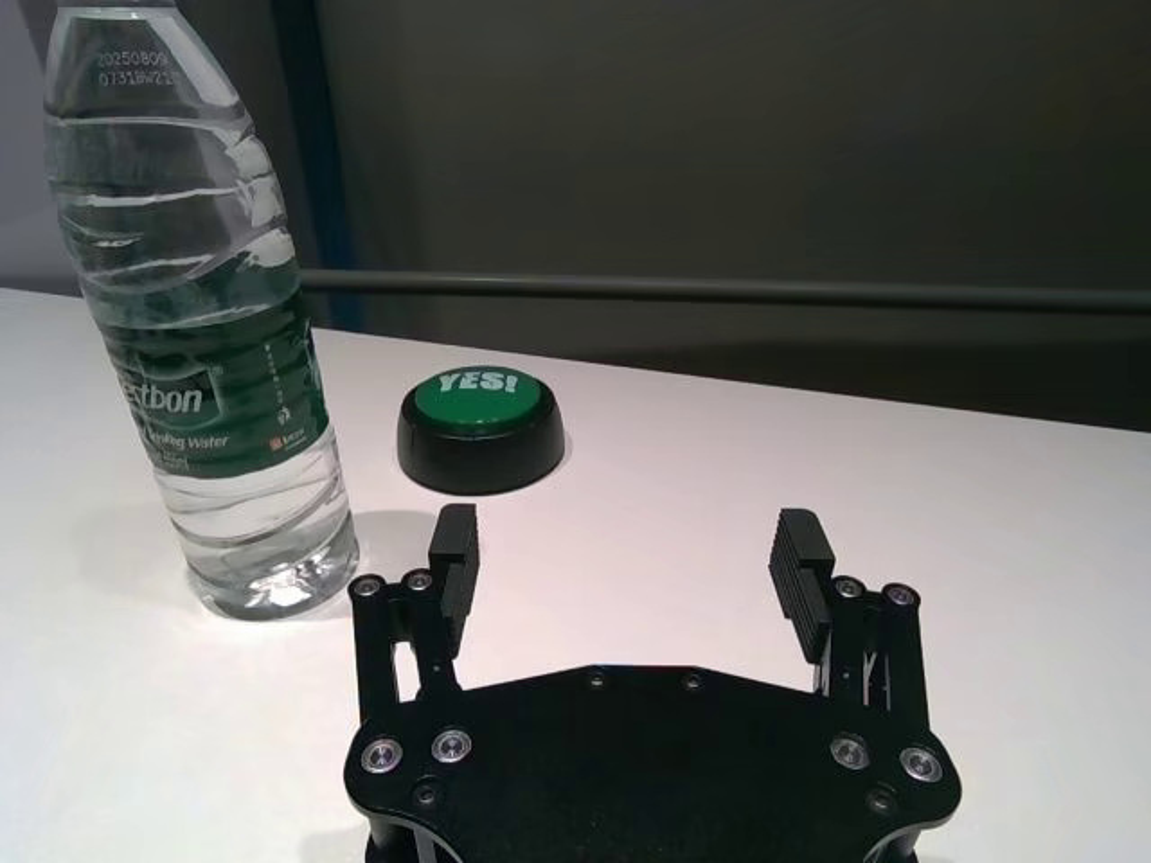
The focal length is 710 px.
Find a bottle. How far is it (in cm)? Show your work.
Position in the image: (162, 180)
Opposite edges: (100, 327), (296, 276)
Size in pixels = √((296 − 100)² + (327 − 276)²) = 203 px
Physical size ≈ 5.9 cm
Distance = focal length × physical size / size in pixels = 710 × 5.9 / 203 = 20.6 cm
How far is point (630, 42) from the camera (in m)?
0.788
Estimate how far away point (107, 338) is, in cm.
21.6
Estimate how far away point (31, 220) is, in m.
0.586
